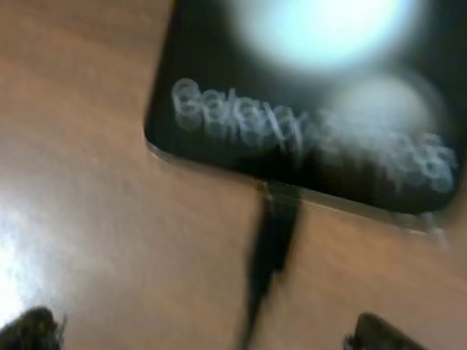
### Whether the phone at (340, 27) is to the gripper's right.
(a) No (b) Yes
b

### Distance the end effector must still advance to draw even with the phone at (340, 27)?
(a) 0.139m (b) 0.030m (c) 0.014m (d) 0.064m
b

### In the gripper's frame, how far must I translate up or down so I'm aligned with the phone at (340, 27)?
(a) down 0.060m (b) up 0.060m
b

